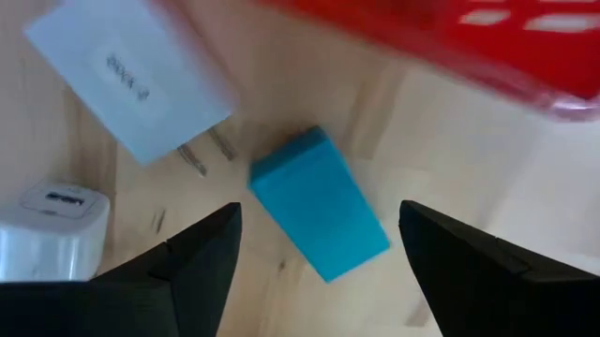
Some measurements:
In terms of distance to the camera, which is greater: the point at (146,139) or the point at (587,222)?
The point at (587,222)
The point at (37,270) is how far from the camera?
Approximately 10.7 cm
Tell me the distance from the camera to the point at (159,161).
Approximately 12.3 cm
